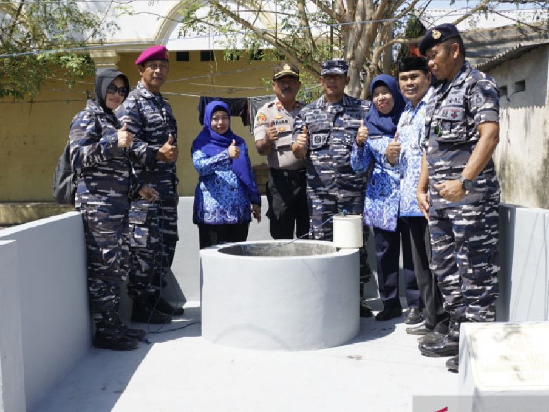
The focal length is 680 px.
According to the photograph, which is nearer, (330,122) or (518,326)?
(518,326)

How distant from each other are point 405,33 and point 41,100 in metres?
8.81

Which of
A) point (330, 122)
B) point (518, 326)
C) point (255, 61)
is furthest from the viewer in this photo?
point (255, 61)

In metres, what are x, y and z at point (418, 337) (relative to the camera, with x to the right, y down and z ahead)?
(1.01, 0.93, 4.80)

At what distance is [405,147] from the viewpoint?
470 centimetres

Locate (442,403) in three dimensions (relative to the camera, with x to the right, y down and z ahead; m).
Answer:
(0.88, 1.03, 3.56)

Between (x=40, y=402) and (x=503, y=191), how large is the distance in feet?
27.1

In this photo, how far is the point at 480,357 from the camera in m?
3.13

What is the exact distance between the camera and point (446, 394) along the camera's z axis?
3.72 metres

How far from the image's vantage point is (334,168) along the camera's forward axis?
5.18m

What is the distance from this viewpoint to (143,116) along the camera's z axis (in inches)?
194

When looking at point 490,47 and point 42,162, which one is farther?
point 42,162

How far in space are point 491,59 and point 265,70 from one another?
4.82m

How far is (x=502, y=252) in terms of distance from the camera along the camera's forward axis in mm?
4347

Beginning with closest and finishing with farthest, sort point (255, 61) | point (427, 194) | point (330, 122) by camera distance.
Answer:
1. point (427, 194)
2. point (330, 122)
3. point (255, 61)

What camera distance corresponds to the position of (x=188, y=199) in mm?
6213

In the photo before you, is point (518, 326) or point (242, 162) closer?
point (518, 326)

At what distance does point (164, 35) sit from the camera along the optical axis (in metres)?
12.7

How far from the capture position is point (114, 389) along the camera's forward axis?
3.88m

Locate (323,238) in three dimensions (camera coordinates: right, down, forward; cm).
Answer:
(38, 25, 534)

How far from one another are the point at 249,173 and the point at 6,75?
6.26m

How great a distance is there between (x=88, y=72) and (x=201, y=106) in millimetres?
6208

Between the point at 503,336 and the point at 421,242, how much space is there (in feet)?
5.13
